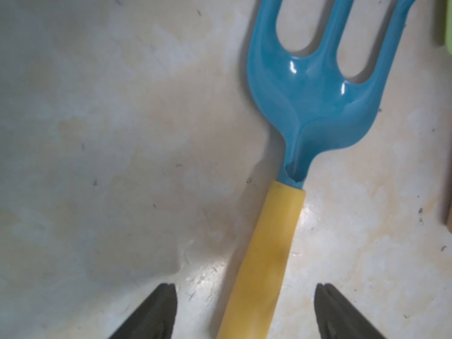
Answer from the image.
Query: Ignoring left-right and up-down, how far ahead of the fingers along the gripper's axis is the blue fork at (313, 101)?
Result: approx. 34mm
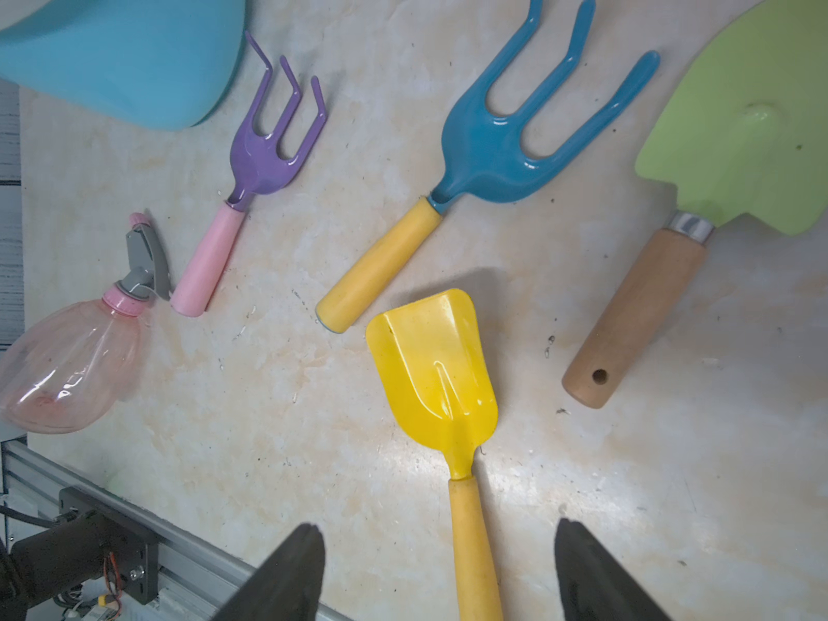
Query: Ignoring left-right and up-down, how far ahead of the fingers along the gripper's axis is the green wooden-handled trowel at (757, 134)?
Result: approx. 96mm
